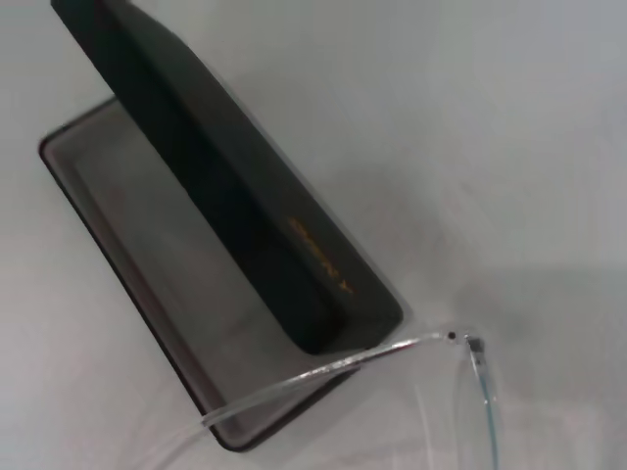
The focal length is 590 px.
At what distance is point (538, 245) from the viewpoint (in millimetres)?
242

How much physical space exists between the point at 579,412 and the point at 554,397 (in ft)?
0.034

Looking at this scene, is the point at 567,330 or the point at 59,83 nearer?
the point at 567,330

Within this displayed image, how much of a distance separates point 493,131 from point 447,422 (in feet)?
0.404

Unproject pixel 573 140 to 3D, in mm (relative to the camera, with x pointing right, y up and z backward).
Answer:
(108, 41, -255)

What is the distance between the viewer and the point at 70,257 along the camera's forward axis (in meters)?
0.258

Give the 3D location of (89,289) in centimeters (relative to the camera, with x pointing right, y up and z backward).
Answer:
(-9.7, -2.2, -25.2)

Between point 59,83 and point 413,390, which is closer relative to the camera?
point 413,390

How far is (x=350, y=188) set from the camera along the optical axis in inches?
9.99

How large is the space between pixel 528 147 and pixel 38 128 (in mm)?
224

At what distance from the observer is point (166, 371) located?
0.236m

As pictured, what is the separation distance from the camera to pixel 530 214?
0.246m

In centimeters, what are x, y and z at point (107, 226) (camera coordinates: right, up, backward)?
(-9.2, 0.4, -25.8)

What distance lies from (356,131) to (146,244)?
0.338 feet

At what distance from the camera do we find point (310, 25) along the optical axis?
0.283 metres

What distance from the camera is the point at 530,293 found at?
23.6 cm

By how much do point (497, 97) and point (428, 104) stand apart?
3.0 centimetres

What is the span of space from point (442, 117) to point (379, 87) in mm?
32

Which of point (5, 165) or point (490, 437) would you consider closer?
point (490, 437)

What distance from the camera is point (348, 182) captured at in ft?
0.836

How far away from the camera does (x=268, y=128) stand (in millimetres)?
265
